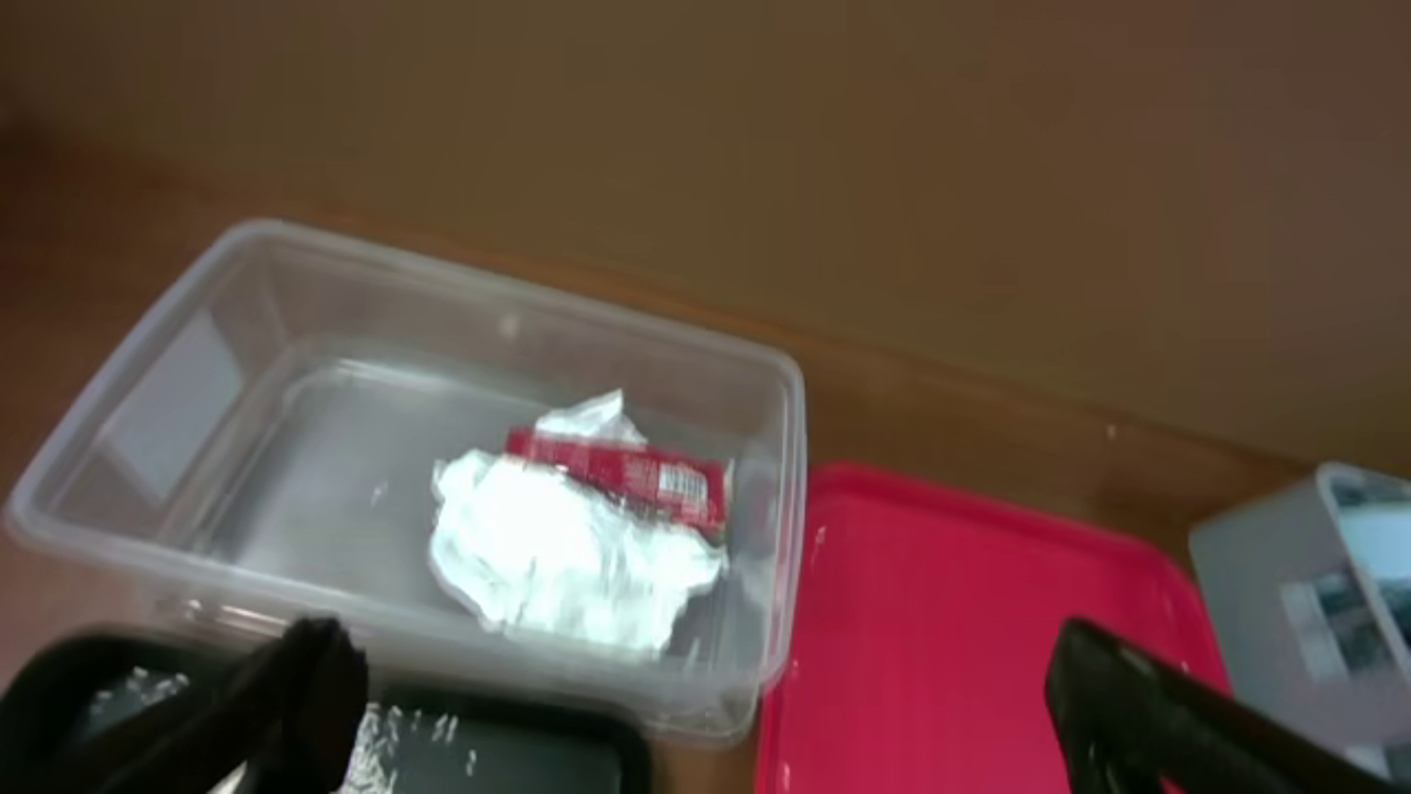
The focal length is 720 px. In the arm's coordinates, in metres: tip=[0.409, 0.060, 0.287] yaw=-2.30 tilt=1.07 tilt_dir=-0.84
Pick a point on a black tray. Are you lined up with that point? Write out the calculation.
Black tray: at (521, 746)
Where the gripper would land if it went straight down: below the image
Error right in the image ≈ -0.025 m
Error up in the image ≈ 0.031 m
Image right, in the arm's axes = (cos(yaw), sin(yaw)) = (cos(-2.30), sin(-2.30)) = (-0.666, -0.746)
Image up, in the arm's axes = (-sin(yaw), cos(yaw)) = (0.746, -0.666)
Move = error right × image right + error up × image up = -0.025 × (-0.666, -0.746) + 0.031 × (0.746, -0.666) = (0.040, -0.002) m
Goal = tip + move = (0.409, 0.060) + (0.040, -0.002) = (0.449, 0.058) m
Distance to move = √(0.040² + (-0.002)²) = 0.040 m
Lined up (within 0.02 m)? 0.040 ≥ 0.02, so no
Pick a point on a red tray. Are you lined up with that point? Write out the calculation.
Red tray: at (949, 576)
Where the gripper would land if it went straight down: below the image
Error right in the image ≈ 0.227 m
Error up in the image ≈ 0.144 m
Image right, in the arm's axes = (cos(yaw), sin(yaw)) = (cos(-2.30), sin(-2.30)) = (-0.666, -0.746)
Image up, in the arm's axes = (-sin(yaw), cos(yaw)) = (0.746, -0.666)
Move = error right × image right + error up × image up = 0.227 × (-0.666, -0.746) + 0.144 × (0.746, -0.666) = (-0.044, -0.265) m
Goal = tip + move = (0.409, 0.060) + (-0.044, -0.265) = (0.365, -0.205) m
Distance to move = √((-0.044)² + (-0.265)²) = 0.269 m
Lined up (within 0.02 m)? 0.269 ≥ 0.02, so no
